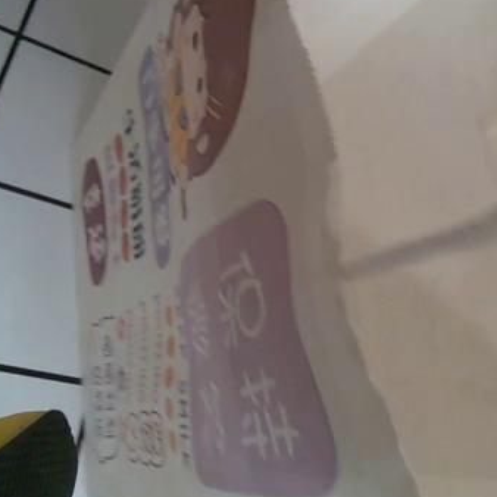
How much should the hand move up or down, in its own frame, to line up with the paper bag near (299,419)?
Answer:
2.6 cm down
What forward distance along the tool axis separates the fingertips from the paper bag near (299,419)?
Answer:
3.1 cm
